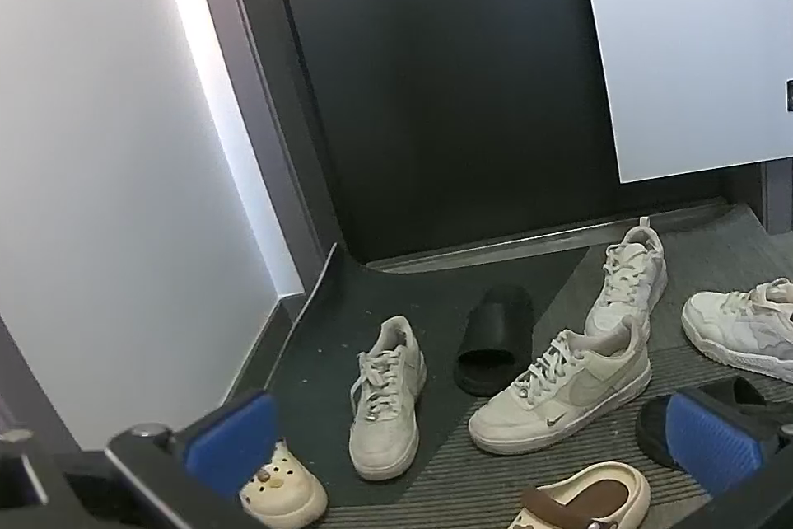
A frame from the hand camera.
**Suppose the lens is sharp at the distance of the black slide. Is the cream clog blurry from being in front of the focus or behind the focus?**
In front of the focus

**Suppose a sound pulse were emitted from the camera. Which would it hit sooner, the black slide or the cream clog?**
The cream clog

